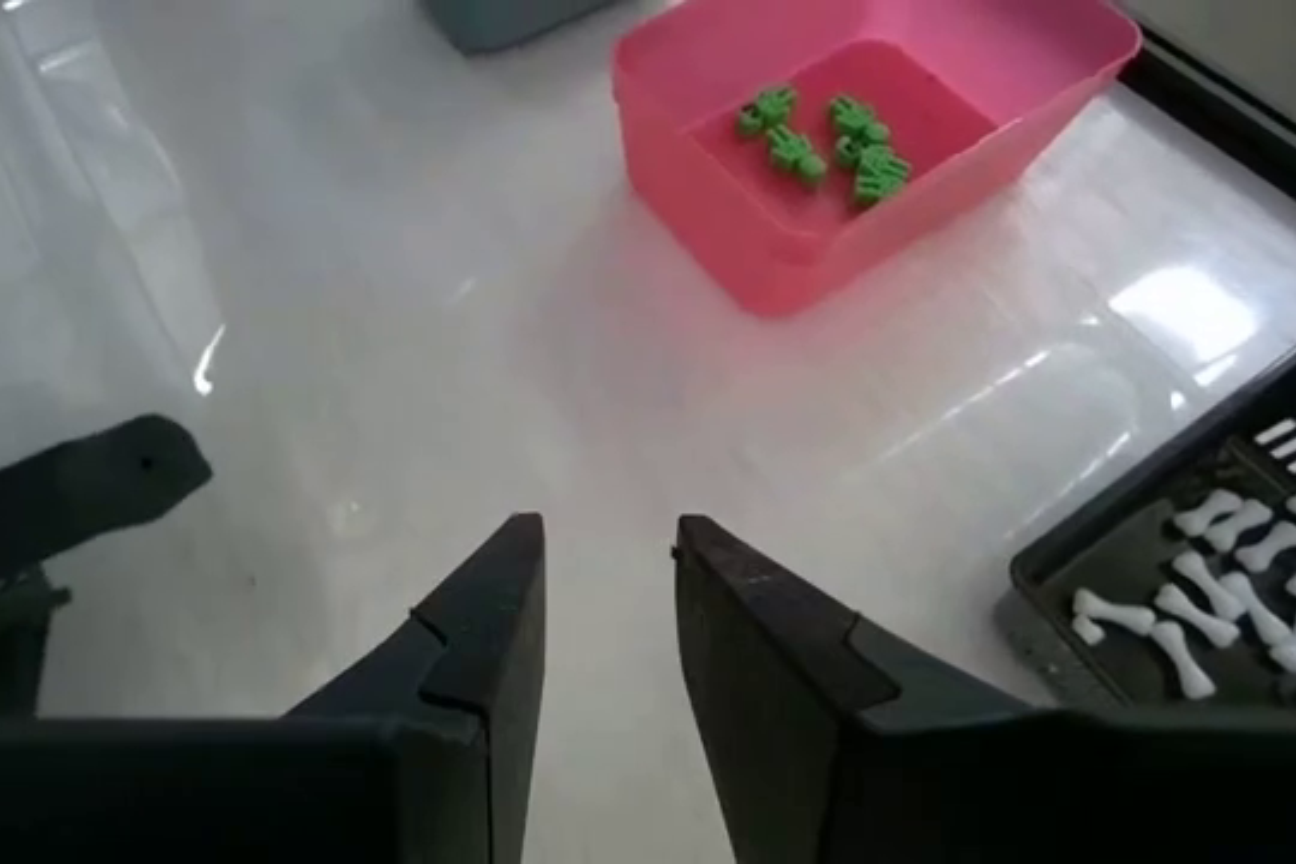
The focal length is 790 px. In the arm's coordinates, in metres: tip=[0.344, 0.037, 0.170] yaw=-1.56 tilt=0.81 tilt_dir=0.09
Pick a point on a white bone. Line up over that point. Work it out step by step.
White bone: at (1189, 565)
Spot straight below the gripper: (631, 711)
Offset right in the picture ≈ 0.201 m
Offset up in the picture ≈ 0.047 m
Picture right, in the arm's axes = (cos(yaw), sin(yaw)) = (cos(-1.56), sin(-1.56)) = (0.011, -1.000)
Picture up, in the arm's axes = (-sin(yaw), cos(yaw)) = (1.000, 0.011)
Move = offset right · picture right + offset up · picture up = 0.201 · (0.011, -1.000) + 0.047 · (1.000, 0.011) = (0.049, -0.200) m
New position = tip + move = (0.344, 0.037) + (0.049, -0.200) = (0.393, -0.163) m
Length of the move = √(0.049² + (-0.200)²) = 0.206 m
Lined up already (within 0.02 m)? 0.206 ≥ 0.02, so no
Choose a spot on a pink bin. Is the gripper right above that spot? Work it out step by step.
Pink bin: at (975, 73)
Spot straight below the gripper: (631, 711)
Offset right in the picture ≈ 0.176 m
Offset up in the picture ≈ 0.285 m
Picture right, in the arm's axes = (cos(yaw), sin(yaw)) = (cos(-1.56), sin(-1.56)) = (0.011, -1.000)
Picture up, in the arm's axes = (-sin(yaw), cos(yaw)) = (1.000, 0.011)
Move = offset right · picture right + offset up · picture up = 0.176 · (0.011, -1.000) + 0.285 · (1.000, 0.011) = (0.287, -0.173) m
New position = tip + move = (0.344, 0.037) + (0.287, -0.173) = (0.631, -0.136) m
Length of the move = √(0.287² + (-0.173)²) = 0.335 m
Lined up (within 0.02 m)? 0.335 ≥ 0.02, so no
